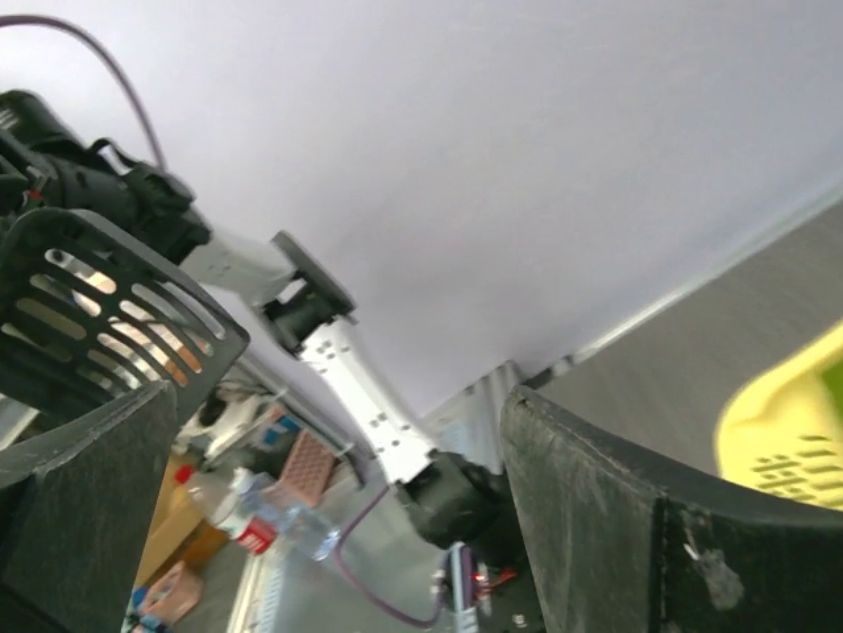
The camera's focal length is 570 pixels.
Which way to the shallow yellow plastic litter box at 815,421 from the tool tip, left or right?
right
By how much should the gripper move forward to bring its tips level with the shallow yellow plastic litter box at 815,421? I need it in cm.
11 centimetres
